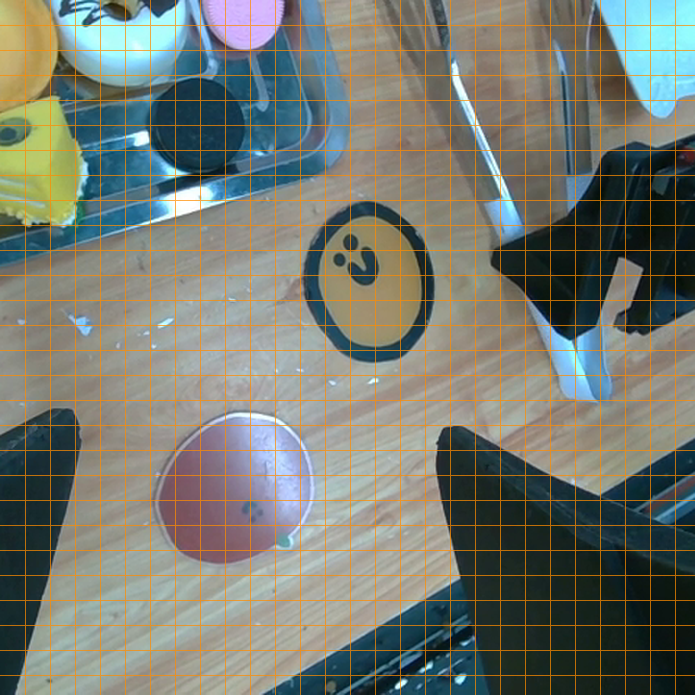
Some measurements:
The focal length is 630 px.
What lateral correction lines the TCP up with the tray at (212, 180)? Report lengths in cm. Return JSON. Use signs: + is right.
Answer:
{"right_cm": -2.7}
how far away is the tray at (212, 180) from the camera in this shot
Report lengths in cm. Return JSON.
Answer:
{"answer_cm": 32.7}
